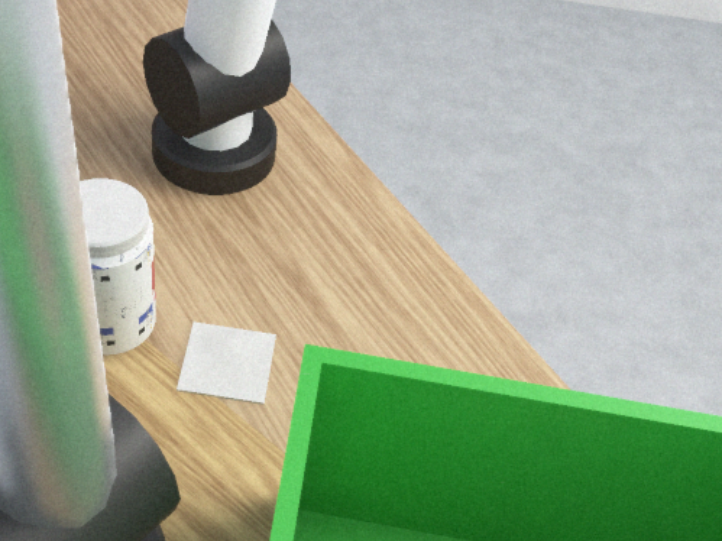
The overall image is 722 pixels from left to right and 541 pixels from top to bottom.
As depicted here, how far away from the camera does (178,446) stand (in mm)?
668

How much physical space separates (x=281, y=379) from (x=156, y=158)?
0.834 ft

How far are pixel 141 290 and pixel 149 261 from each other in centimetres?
2.3

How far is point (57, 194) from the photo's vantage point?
326mm

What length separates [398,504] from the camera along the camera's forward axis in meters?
0.625

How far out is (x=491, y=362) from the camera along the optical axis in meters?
0.763

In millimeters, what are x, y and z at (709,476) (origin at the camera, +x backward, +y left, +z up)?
(-564, -199, -119)

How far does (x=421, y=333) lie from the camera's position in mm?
773

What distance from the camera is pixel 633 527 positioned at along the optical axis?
613mm

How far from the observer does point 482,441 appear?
563 mm

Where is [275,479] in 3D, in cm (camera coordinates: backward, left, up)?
(-66.2, 6.0, -14.7)

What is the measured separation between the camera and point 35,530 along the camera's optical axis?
0.455 metres

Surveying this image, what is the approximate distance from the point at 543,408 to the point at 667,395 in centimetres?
152.8

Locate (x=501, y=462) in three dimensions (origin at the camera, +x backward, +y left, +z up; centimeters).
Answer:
(-57.6, -8.4, -11.5)

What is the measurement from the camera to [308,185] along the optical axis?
0.873 m

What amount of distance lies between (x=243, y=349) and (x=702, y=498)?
33.7 cm
